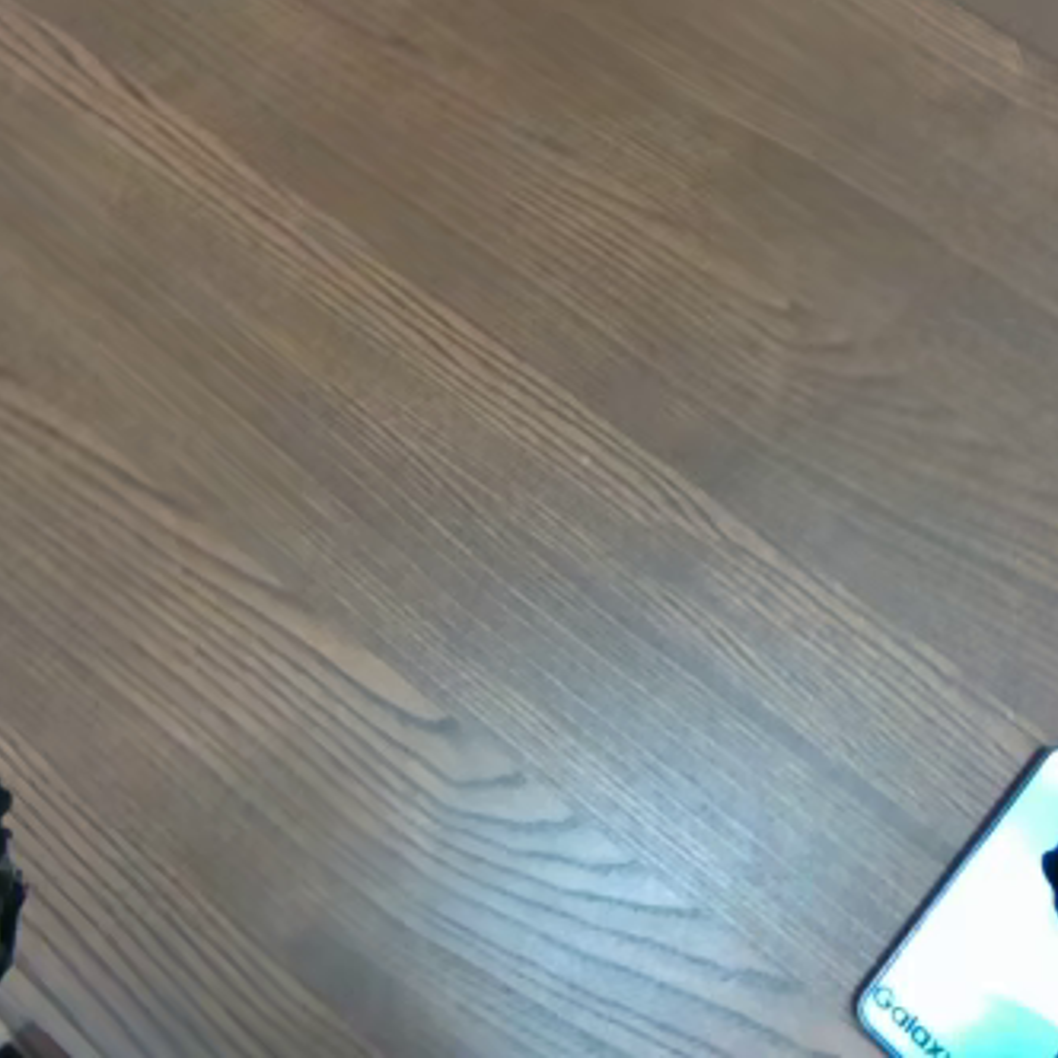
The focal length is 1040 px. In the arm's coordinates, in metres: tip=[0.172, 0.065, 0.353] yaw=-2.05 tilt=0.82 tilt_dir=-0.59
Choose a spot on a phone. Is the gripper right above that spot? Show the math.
Phone: at (976, 992)
Spot straight below the gripper: (399, 871)
Gap right in the image ≈ 0.246 m
Gap up in the image ≈ -0.047 m
Image right, in the arm's axes = (cos(yaw), sin(yaw)) = (cos(-2.05), sin(-2.05)) = (-0.461, -0.887)
Image up, in the arm's axes = (-sin(yaw), cos(yaw)) = (0.887, -0.461)
Move = gap right × image right + gap up × image up = 0.246 × (-0.461, -0.887) + (-0.047) × (0.887, -0.461) = (-0.155, -0.197) m
Target = tip + move = (0.172, 0.065) + (-0.155, -0.197) = (0.017, -0.132) m
Distance to move = √((-0.155)² + (-0.197)²) = 0.251 m
Lined up (within 0.02 m)? 0.251 ≥ 0.02, so no
